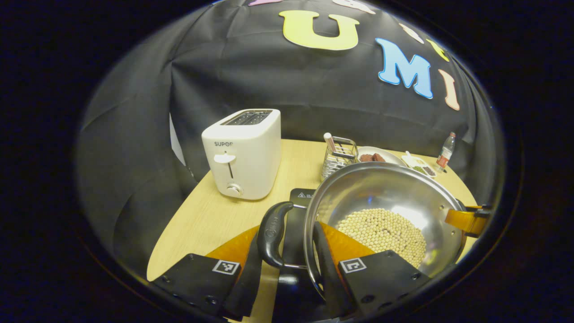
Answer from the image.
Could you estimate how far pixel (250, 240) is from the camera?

103 mm

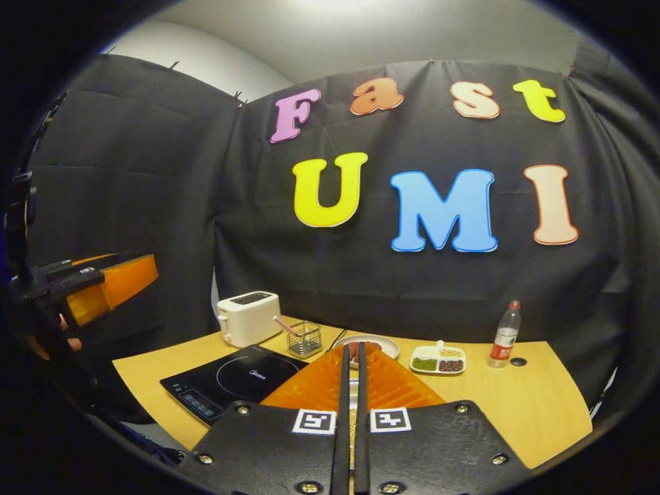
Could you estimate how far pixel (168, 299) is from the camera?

1105 mm

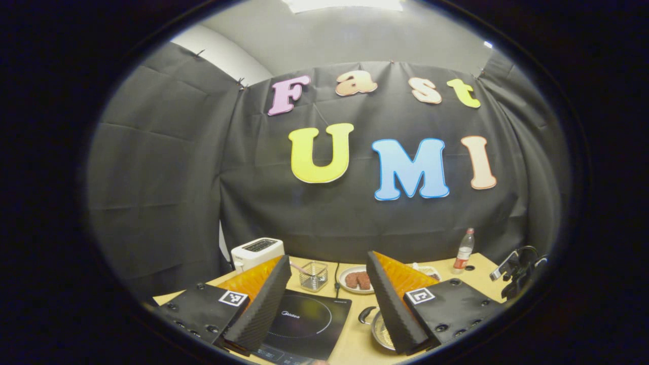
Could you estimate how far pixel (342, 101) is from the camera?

812 mm

